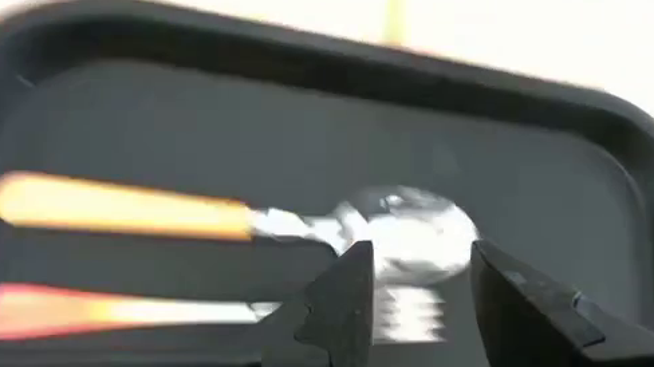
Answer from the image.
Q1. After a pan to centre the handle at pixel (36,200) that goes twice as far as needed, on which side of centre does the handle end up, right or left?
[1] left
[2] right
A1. [2] right

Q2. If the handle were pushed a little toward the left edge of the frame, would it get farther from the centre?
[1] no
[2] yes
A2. [2] yes

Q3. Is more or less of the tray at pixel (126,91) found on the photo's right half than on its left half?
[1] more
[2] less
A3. [2] less

